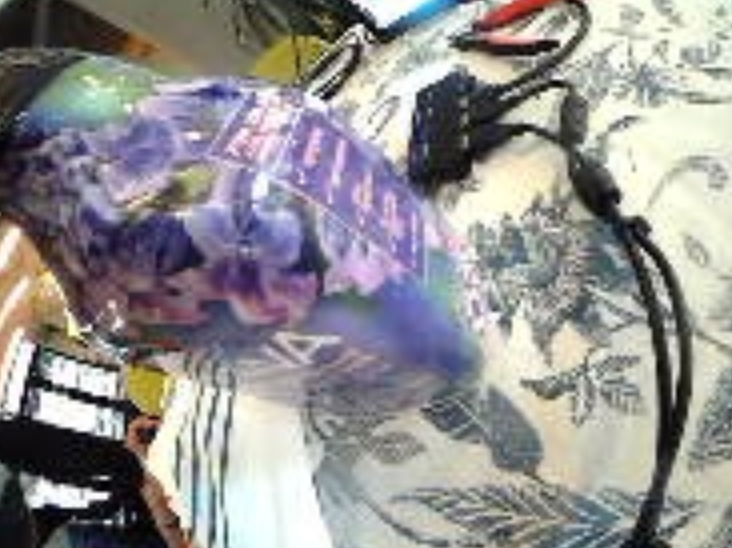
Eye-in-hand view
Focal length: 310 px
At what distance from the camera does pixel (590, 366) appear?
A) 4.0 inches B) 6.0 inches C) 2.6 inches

A)

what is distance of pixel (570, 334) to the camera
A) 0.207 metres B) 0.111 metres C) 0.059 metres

B)

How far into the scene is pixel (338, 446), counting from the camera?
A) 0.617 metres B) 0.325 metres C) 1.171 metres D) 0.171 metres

D)

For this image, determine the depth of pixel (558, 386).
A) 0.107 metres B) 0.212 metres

A)

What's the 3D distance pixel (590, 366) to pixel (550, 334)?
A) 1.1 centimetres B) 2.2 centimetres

B)

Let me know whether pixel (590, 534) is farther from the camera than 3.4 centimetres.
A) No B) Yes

B)

